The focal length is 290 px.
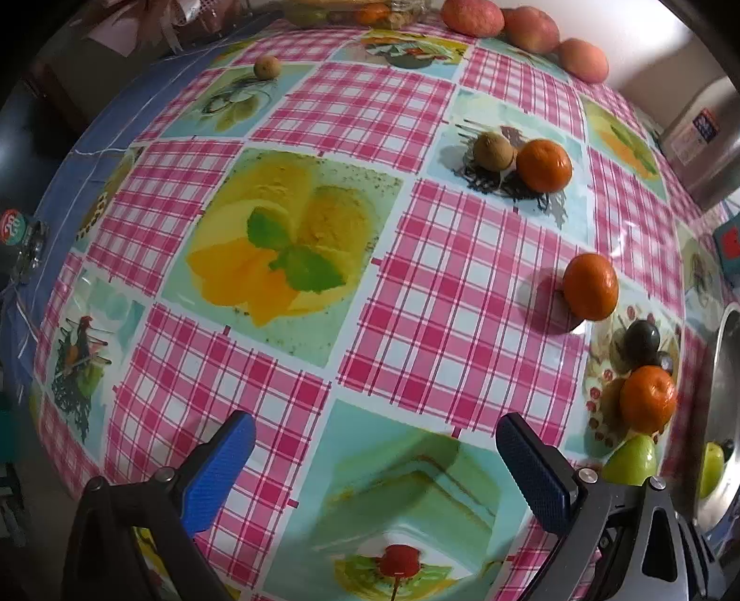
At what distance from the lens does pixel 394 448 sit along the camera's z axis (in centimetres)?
11.7

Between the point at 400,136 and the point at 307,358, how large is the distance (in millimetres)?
149

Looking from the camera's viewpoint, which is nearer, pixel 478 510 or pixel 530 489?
pixel 530 489

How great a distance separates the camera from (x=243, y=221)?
0.153 m

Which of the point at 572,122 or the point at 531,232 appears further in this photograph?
the point at 572,122

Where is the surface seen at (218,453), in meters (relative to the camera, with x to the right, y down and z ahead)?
(-0.050, 0.048, 0.075)

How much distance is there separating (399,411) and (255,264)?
10.3cm

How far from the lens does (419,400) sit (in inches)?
4.87

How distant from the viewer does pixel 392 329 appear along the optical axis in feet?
0.438

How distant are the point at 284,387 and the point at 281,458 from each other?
34 mm

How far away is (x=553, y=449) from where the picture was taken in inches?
2.89

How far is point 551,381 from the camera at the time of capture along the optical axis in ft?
0.407

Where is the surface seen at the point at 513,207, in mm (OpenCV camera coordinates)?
(85, -58, 153)

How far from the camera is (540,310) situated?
0.135 meters

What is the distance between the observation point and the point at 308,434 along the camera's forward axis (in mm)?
119

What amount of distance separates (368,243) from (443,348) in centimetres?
6.4

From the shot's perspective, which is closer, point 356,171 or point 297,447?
point 297,447

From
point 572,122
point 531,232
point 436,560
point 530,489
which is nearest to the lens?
point 530,489

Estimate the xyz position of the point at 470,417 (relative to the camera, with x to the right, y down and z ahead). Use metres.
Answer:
(0.047, 0.054, 0.121)

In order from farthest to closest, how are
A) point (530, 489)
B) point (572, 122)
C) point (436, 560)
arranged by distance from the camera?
point (572, 122) → point (436, 560) → point (530, 489)

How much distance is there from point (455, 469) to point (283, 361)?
0.096 m

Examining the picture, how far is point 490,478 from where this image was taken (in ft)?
0.364

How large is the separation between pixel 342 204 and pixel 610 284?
0.485 ft
